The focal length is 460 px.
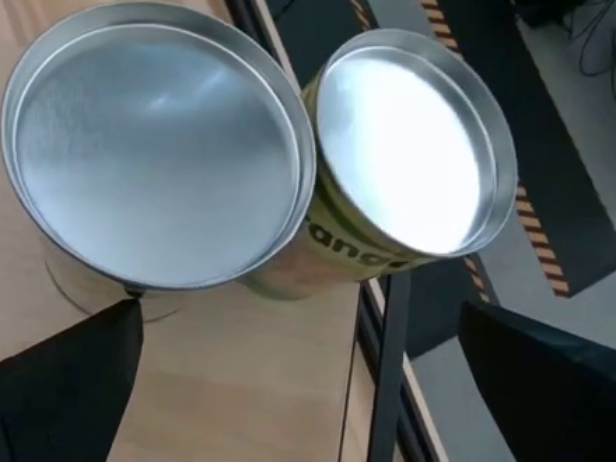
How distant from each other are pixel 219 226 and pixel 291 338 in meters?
0.113

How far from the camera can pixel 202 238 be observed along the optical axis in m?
0.108

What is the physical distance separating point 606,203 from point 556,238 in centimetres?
40.5

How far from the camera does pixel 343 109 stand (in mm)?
135

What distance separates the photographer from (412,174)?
0.452ft

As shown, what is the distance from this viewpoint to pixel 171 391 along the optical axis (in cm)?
18.2

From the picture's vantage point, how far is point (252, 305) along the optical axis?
207mm

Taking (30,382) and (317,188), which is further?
(317,188)

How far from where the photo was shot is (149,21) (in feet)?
0.379

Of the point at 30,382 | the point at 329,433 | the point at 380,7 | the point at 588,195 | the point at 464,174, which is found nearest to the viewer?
the point at 30,382

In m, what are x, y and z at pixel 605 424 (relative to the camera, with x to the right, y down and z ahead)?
(0.044, 0.029, 0.072)

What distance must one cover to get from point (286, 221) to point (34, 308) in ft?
0.386

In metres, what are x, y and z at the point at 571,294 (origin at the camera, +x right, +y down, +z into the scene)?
(1.007, 0.246, 1.833)

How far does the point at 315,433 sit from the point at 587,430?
0.148m

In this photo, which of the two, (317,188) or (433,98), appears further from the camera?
(433,98)

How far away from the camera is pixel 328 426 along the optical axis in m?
0.208

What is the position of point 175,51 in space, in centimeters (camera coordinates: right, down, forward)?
(-3.6, -4.8, 12.0)

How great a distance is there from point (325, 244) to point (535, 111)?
2050mm

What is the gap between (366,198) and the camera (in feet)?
0.416

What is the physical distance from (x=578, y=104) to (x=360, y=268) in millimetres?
2353

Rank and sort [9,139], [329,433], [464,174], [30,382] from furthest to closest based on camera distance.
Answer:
1. [329,433]
2. [464,174]
3. [9,139]
4. [30,382]

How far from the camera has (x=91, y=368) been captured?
76 mm

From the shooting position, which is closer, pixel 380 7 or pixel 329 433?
pixel 329 433
